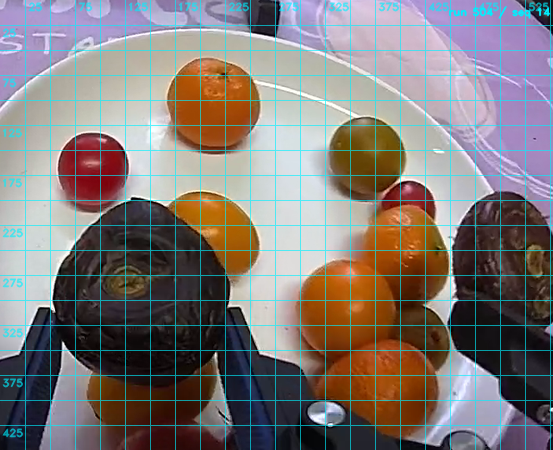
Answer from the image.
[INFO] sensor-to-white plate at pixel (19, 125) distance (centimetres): 18.4
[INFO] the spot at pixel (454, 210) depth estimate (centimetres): 25.3
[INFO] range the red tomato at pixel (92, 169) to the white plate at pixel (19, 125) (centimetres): 4.2
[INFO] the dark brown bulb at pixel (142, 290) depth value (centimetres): 10.7
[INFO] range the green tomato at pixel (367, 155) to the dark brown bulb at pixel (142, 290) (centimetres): 15.3
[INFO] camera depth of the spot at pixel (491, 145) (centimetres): 33.4
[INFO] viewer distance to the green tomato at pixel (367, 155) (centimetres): 23.1
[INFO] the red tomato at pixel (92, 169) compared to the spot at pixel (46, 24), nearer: red tomato at pixel (92, 169)
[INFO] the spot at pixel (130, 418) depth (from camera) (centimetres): 13.2
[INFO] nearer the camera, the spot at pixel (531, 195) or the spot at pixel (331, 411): spot at pixel (331, 411)
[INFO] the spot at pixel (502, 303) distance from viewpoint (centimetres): 11.8
